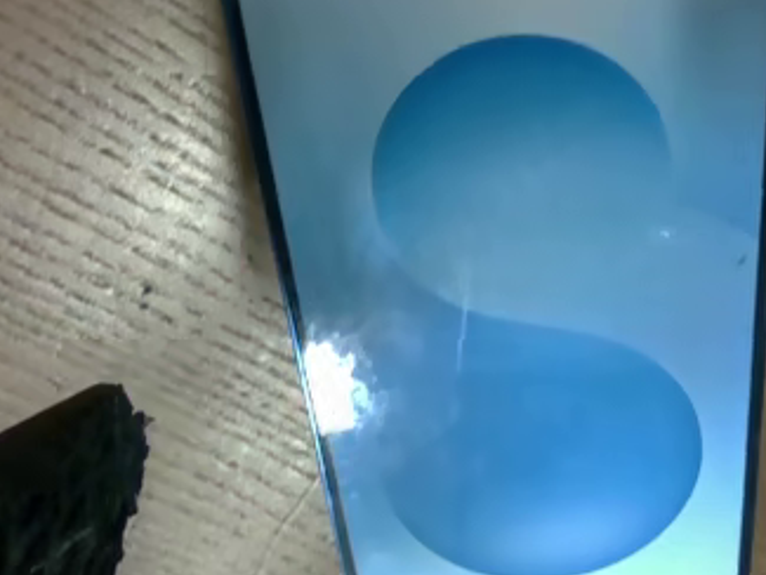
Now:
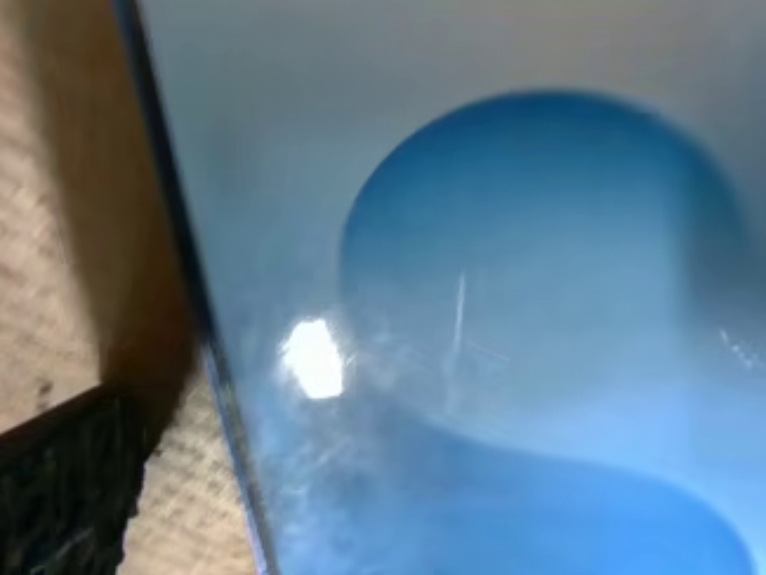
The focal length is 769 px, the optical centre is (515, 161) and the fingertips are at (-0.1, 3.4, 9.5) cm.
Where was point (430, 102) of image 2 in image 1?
[434, 47]
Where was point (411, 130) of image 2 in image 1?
[422, 69]
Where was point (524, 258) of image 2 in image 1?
[502, 166]
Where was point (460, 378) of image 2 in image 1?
[467, 260]
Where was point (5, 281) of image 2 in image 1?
[122, 199]
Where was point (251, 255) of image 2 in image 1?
[309, 170]
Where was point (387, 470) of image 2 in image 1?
[413, 344]
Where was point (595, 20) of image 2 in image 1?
out of view
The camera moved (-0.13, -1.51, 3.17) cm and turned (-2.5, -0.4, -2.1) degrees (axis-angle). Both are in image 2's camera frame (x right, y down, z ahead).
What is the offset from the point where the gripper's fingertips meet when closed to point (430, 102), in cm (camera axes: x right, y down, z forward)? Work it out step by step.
In image 1: (434, 47)
Lens distortion: small
Corrected for the turn = (434, 47) rotated by (2.5, 0.4, 2.1) degrees = (444, 10)
Disparity in y = 10 - 102 = -92 px
Pixels from centre = 10 - 161 = -151 px
Depth = (focal length * move down - pixels from centre * move ahead) / disparity = (769 * (-1.51) - (-151) * 3.17) / (-92) = (-1161.19 - (-478.67)) / (-92) = -682.52 / (-92) = 7.4 cm
Right of the camera = (x - centre x) * depth / focal length = (430 - 515) * 7.4 / 769 = -0.8 cm
Down from the camera = (y - centre y) * depth / focal length = (102 - 161) * 7.4 / 769 = -0.6 cm
From the fingertips = (right, down, depth) - fingertips = (-0.8, -0.6, 7.4) - (-0.1, 3.4, 9.5) = (-0.7, -4.0, -2.1) cm
Between the fingers? no
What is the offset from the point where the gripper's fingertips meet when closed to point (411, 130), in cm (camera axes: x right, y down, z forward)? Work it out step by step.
In image 1: (422, 69)
Lens distortion: small
Corrected for the turn = (422, 69) rotated by (2.5, 0.4, 2.1) degrees = (431, 32)
Disparity in y = 32 - 130 = -98 px
Pixels from centre = 32 - 161 = -129 px
Depth = (focal length * move down - pixels from centre * move ahead) / disparity = (769 * (-1.51) - (-129) * 3.17) / (-98) = (-1161.19 - (-408.93)) / (-98) = -752.26 / (-98) = 7.7 cm
Right of the camera = (x - centre x) * depth / focal length = (411 - 515) * 7.7 / 769 = -1.0 cm
Down from the camera = (y - centre y) * depth / focal length = (130 - 161) * 7.7 / 769 = -0.3 cm
From the fingertips = (right, down, depth) - fingertips = (-1.0, -0.3, 7.7) - (-0.1, 3.4, 9.5) = (-0.9, -3.7, -1.8) cm
Between the fingers? no
